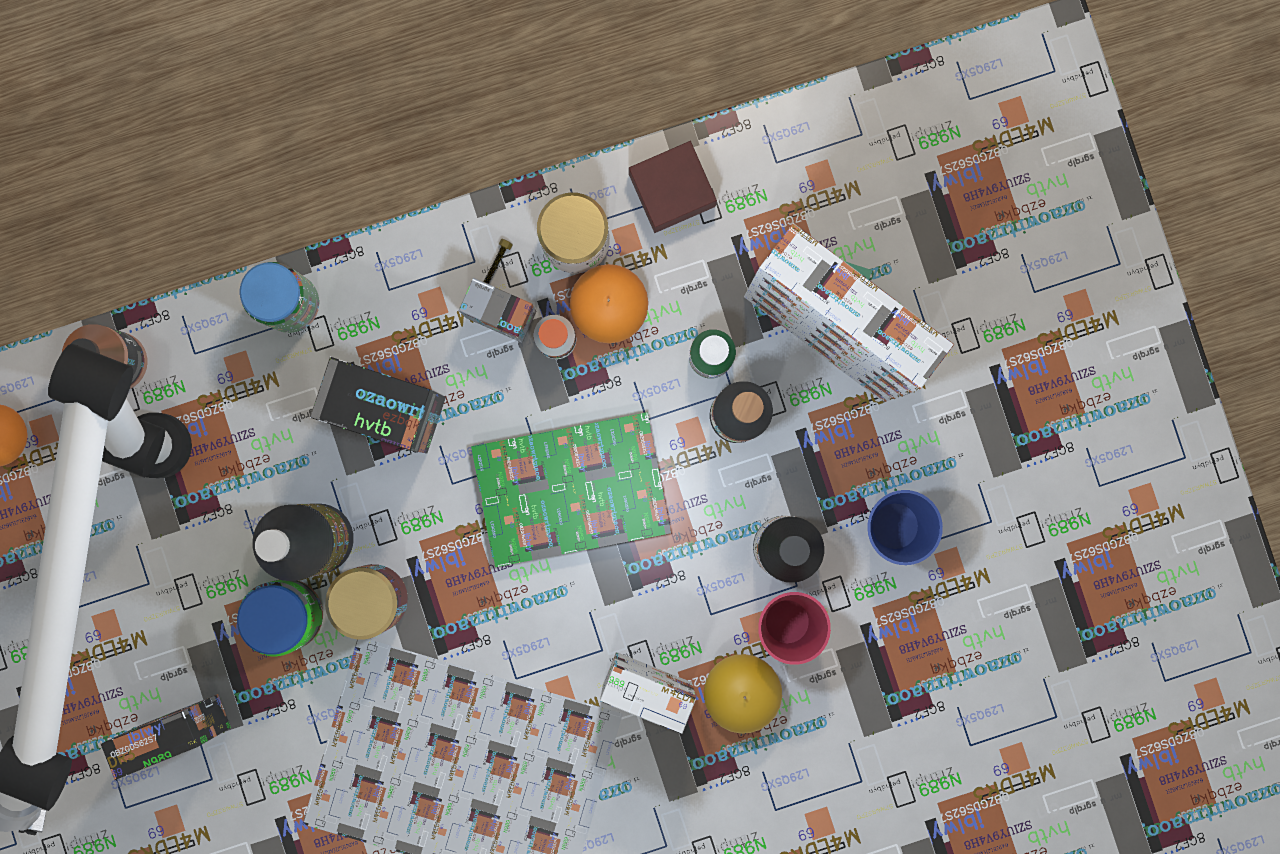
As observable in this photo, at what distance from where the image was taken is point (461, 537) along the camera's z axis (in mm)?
2329

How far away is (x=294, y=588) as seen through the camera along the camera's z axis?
2.24m

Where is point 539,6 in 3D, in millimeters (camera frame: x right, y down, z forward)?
(-139, -582, 2988)

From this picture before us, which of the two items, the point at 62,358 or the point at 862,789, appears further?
the point at 862,789

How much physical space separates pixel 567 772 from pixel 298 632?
1.092 feet

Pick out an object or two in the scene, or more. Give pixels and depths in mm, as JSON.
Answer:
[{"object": "bottle", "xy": [555, 337], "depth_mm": 2245}, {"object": "box", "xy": [672, 186], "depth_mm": 2287}]

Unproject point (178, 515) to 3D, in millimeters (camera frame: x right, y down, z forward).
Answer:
(-498, 95, 2329)

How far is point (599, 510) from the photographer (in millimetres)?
2305

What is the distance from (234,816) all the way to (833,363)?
31.78 inches

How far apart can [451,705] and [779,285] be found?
2.013ft

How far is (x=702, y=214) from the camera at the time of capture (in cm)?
233.9

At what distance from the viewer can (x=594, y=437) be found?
2.31m

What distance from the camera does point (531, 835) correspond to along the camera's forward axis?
7.608 feet

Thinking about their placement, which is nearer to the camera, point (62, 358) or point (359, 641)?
point (62, 358)

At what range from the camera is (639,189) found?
228.7cm

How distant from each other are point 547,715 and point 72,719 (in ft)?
1.68

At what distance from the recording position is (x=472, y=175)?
2.98 metres

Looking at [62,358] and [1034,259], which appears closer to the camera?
[62,358]
